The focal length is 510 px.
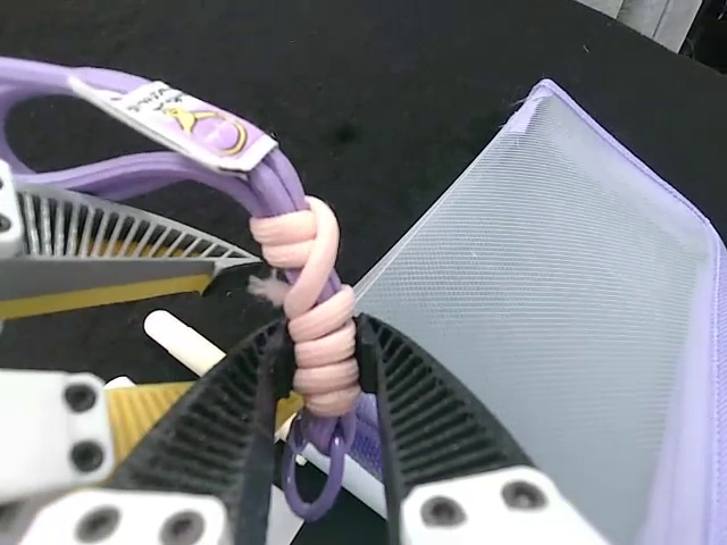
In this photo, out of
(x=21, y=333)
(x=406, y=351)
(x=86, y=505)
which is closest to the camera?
(x=86, y=505)

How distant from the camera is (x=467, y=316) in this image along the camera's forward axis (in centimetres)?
23.6

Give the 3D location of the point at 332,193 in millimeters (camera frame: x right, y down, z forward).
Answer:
(-20, -39, 252)

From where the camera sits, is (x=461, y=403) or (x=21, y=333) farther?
(x=21, y=333)

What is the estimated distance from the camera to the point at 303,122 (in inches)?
10.61

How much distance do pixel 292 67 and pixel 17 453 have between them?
248mm

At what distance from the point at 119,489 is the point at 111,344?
0.448ft

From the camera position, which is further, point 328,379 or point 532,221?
point 532,221

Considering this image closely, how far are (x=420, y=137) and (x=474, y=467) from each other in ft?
0.72

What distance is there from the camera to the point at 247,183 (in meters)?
0.10

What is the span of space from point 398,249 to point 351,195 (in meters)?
0.04

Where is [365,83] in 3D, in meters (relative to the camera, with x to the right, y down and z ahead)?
(-0.004, -0.108, 0.291)

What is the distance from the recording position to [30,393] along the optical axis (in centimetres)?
9.5

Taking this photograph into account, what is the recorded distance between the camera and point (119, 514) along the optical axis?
0.244 feet

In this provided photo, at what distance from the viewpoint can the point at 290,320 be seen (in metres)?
0.12

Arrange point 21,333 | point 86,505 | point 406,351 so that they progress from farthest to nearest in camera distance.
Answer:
point 21,333, point 406,351, point 86,505

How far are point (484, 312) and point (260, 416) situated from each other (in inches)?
6.25

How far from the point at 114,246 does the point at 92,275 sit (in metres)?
0.01

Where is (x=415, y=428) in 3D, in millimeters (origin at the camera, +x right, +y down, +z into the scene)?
(8, 28, 93)

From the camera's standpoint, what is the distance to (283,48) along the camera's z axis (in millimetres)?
293

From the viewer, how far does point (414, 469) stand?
0.09m

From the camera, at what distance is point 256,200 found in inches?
4.19
